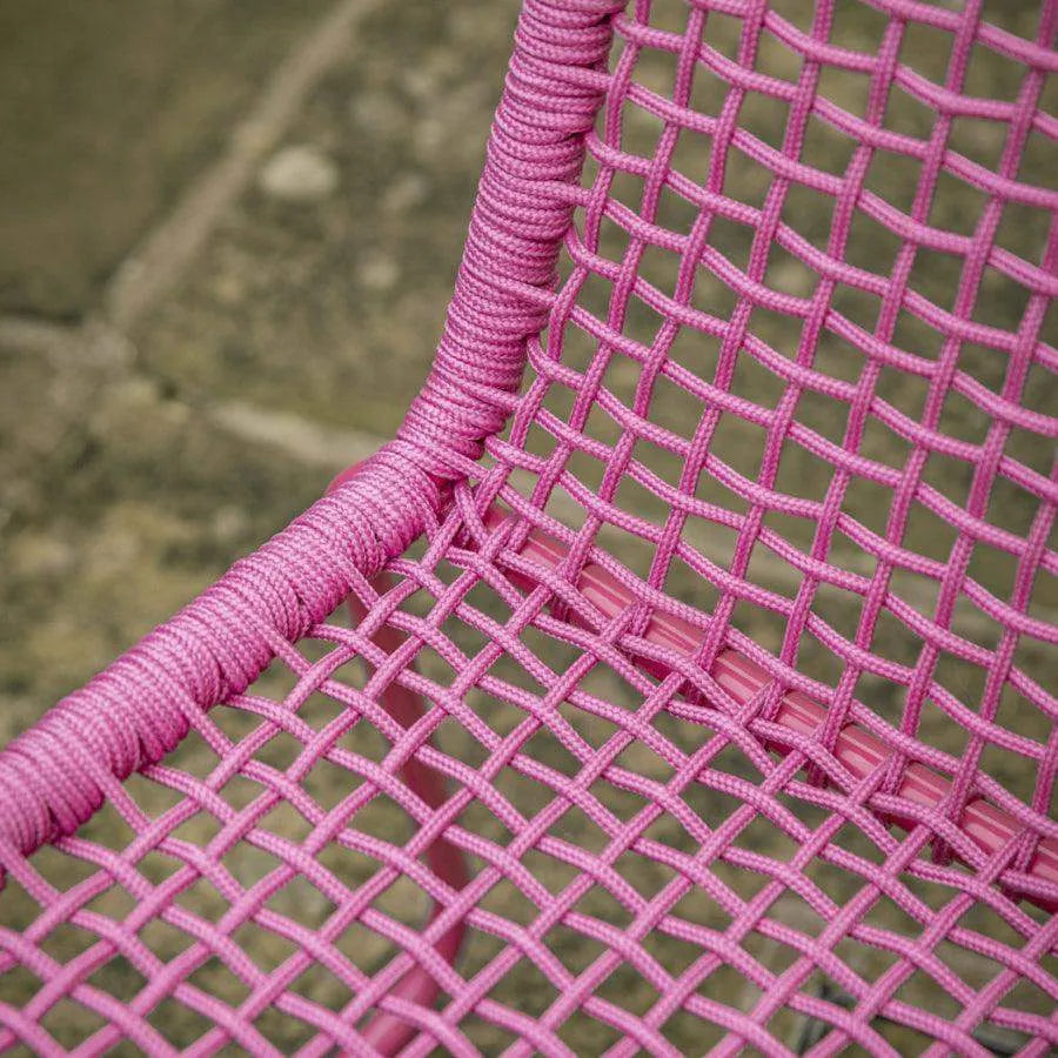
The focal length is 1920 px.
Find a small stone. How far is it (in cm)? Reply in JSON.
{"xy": [299, 175], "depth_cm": 103.1}
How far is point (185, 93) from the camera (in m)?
1.06
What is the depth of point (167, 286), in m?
0.99
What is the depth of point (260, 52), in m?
1.07
